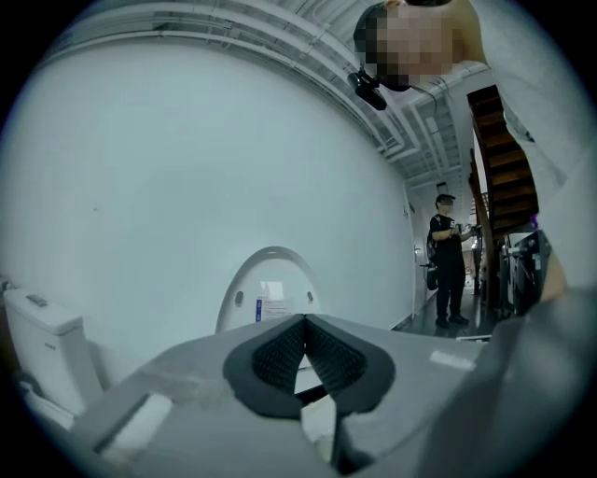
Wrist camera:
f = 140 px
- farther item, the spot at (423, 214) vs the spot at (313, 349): the spot at (423, 214)
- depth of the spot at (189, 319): 1.1 feet
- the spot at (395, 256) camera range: 4.0 feet
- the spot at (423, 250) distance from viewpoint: 7.0 feet
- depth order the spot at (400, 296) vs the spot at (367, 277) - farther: the spot at (400, 296)
